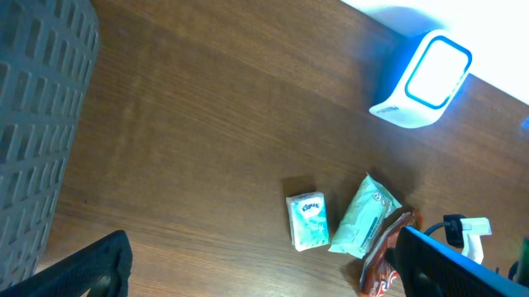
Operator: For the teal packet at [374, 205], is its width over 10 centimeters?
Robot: no
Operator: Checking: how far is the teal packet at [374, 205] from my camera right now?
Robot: That's 401 millimeters.
